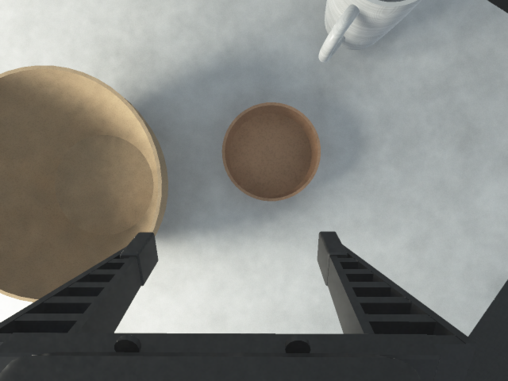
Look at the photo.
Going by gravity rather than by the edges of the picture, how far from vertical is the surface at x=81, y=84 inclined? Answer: about 13°
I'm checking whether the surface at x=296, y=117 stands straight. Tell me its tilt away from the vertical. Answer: about 6°
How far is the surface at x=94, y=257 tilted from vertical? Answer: about 31°
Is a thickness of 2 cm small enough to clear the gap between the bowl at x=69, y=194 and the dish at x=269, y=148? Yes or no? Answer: yes
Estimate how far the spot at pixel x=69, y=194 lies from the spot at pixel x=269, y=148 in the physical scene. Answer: about 21 cm
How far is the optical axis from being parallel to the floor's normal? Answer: about 2°
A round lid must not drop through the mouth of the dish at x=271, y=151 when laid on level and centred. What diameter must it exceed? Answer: about 9 cm
